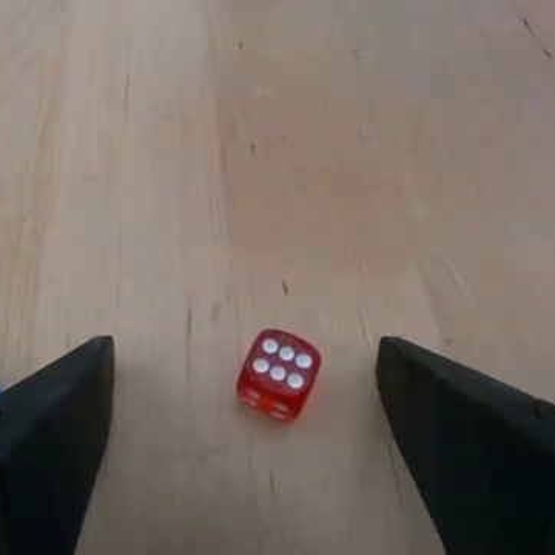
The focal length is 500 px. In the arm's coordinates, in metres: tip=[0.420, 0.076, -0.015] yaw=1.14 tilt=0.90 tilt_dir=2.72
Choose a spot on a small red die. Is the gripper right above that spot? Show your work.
Small red die: at (276, 372)
Going straight down, the gripper lands at: (254, 358)
Offset right in the picture ≈ 0.003 m
Offset up in the picture ≈ -0.007 m
Picture right, in the arm's axes = (cos(yaw), sin(yaw)) = (cos(1.14), sin(1.14)) = (0.418, 0.909)
Picture up, in the arm's axes = (-sin(yaw), cos(yaw)) = (-0.909, 0.418)
Move = offset right × picture right + offset up × picture up = 0.003 × (0.418, 0.909) + (-0.007) × (-0.909, 0.418) = (0.008, 0.000) m
New position = tip + move = (0.420, 0.076) + (0.008, 0.000) = (0.428, 0.076) m
Length of the move = √(0.008² + 0.000²) = 0.008 m
Lined up (within 0.02 m)? 0.008 < 0.02, so yes
